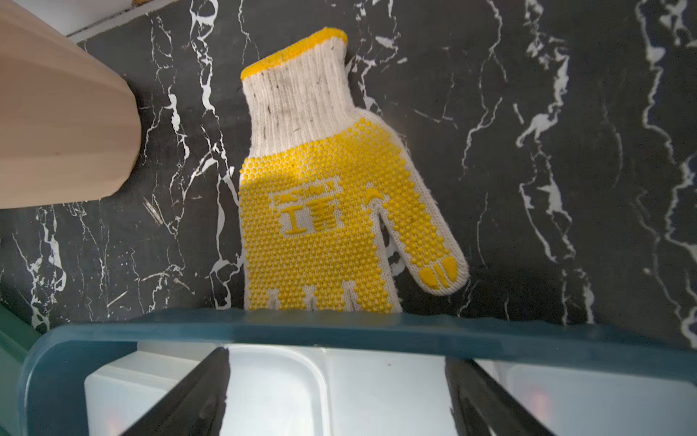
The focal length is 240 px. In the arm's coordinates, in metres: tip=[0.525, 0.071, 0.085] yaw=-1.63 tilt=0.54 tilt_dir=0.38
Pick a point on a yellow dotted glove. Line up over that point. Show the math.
Yellow dotted glove: at (327, 211)
Spot straight below the gripper: (361, 313)
Offset right in the picture ~ -0.022 m
Offset up in the picture ~ 0.058 m
Picture right, in the arm's axes = (cos(yaw), sin(yaw)) = (cos(-1.63), sin(-1.63)) = (-0.059, -0.998)
Picture up, in the arm's axes = (-sin(yaw), cos(yaw)) = (0.998, -0.059)
Move = offset right * picture right + offset up * picture up = -0.022 * (-0.059, -0.998) + 0.058 * (0.998, -0.059) = (0.059, 0.019) m
Goal = tip + move = (0.525, 0.071) + (0.059, 0.019) = (0.584, 0.090) m
Length of the move = sqrt(0.059**2 + 0.019**2) = 0.062 m
Lined up to begin with (within 0.02 m)? 0.062 >= 0.02, so no
